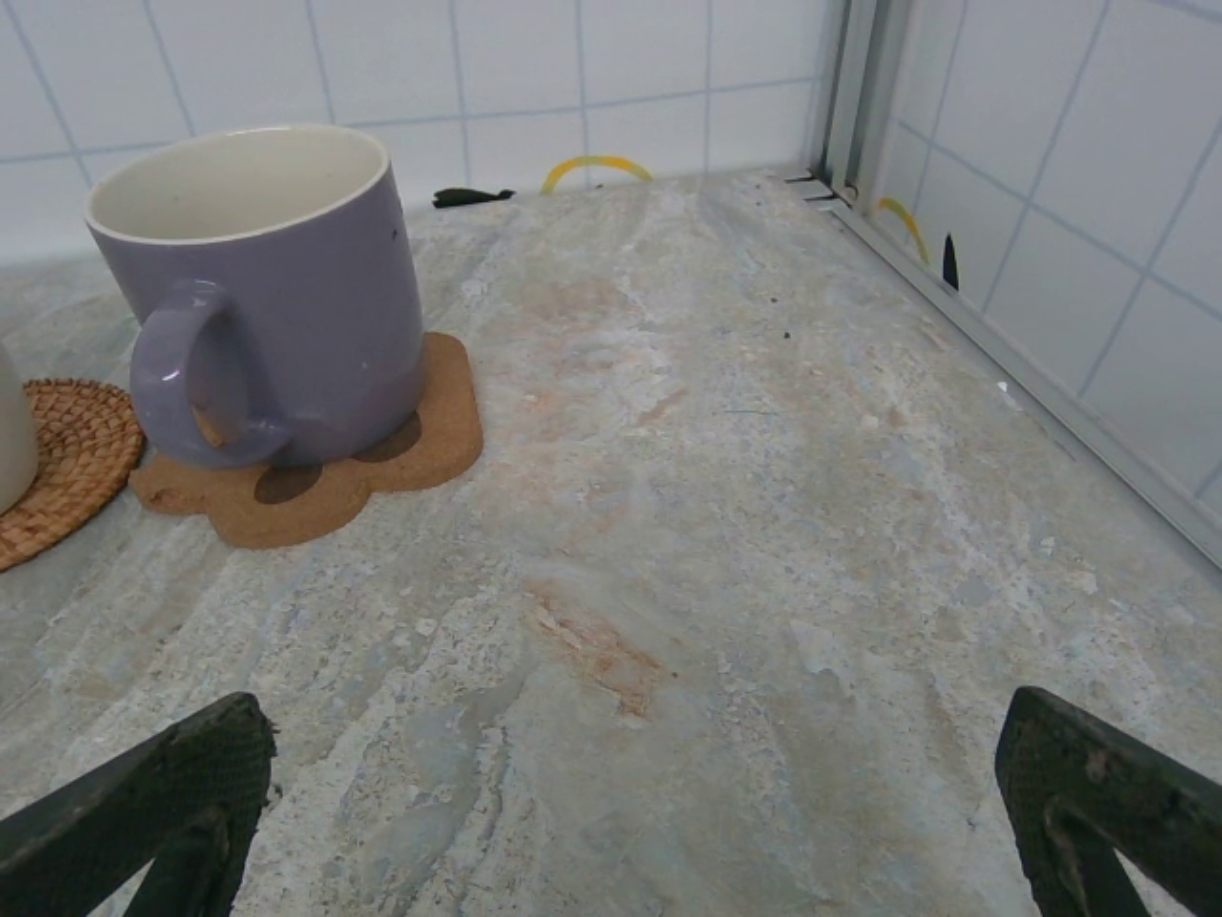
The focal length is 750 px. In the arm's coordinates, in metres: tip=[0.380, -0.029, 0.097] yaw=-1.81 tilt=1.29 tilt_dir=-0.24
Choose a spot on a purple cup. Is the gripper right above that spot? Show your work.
Purple cup: at (268, 297)
Where the gripper would land: below the picture
Offset right in the picture ≈ -0.099 m
Offset up in the picture ≈ 0.133 m
Picture right, in the arm's axes = (cos(yaw), sin(yaw)) = (cos(-1.81), sin(-1.81)) = (-0.237, -0.972)
Picture up, in the arm's axes = (-sin(yaw), cos(yaw)) = (0.972, -0.237)
Move = offset right × picture right + offset up × picture up = -0.099 × (-0.237, -0.972) + 0.133 × (0.972, -0.237) = (0.153, 0.065) m
New position = tip + move = (0.380, -0.029) + (0.153, 0.065) = (0.533, 0.036) m
Distance to move = √(0.153² + 0.065²) = 0.166 m
Lined up (within 0.02 m)? 0.166 ≥ 0.02, so no
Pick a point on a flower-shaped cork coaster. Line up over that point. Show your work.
Flower-shaped cork coaster: at (316, 476)
Where the gripper would land: below the picture
Offset right in the picture ≈ -0.107 m
Offset up in the picture ≈ 0.134 m
Picture right, in the arm's axes = (cos(yaw), sin(yaw)) = (cos(-1.81), sin(-1.81)) = (-0.237, -0.972)
Picture up, in the arm's axes = (-sin(yaw), cos(yaw)) = (0.972, -0.237)
Move = offset right × picture right + offset up × picture up = -0.107 × (-0.237, -0.972) + 0.134 × (0.972, -0.237) = (0.156, 0.072) m
New position = tip + move = (0.380, -0.029) + (0.156, 0.072) = (0.536, 0.043) m
Distance to move = √(0.156² + 0.072²) = 0.172 m
Already lined up (within 0.02 m)? 0.172 ≥ 0.02, so no
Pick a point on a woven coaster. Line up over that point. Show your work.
Woven coaster: at (58, 467)
Where the gripper would land: below the picture
Offset right in the picture ≈ -0.201 m
Offset up in the picture ≈ 0.142 m
Picture right, in the arm's axes = (cos(yaw), sin(yaw)) = (cos(-1.81), sin(-1.81)) = (-0.237, -0.972)
Picture up, in the arm's axes = (-sin(yaw), cos(yaw)) = (0.972, -0.237)
Move = offset right × picture right + offset up × picture up = -0.201 × (-0.237, -0.972) + 0.142 × (0.972, -0.237) = (0.186, 0.162) m
New position = tip + move = (0.380, -0.029) + (0.186, 0.162) = (0.566, 0.133) m
Distance to move = √(0.186² + 0.162²) = 0.247 m
Already lined up (within 0.02 m)? 0.247 ≥ 0.02, so no
